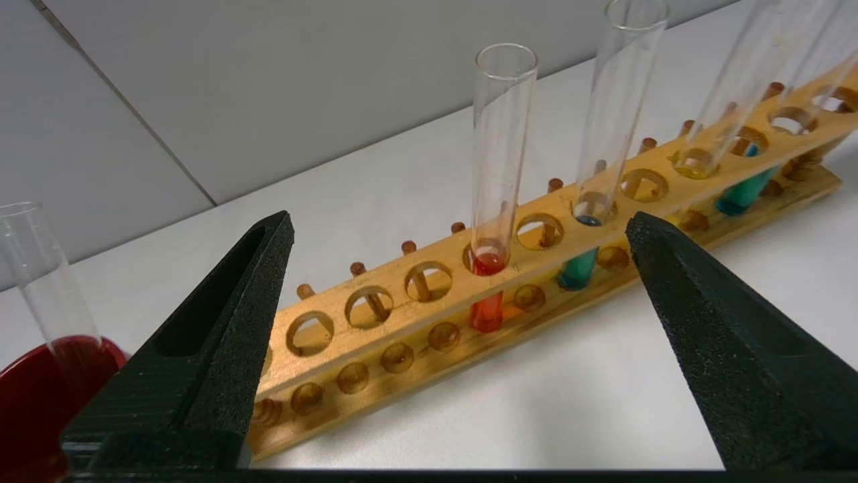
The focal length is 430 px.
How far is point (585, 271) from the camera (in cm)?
24.6
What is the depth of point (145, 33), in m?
0.259
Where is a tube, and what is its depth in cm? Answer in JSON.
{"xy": [505, 61], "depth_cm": 12.6}
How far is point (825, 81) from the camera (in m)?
0.211
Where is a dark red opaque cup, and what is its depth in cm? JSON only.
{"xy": [40, 404], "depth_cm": 21.8}
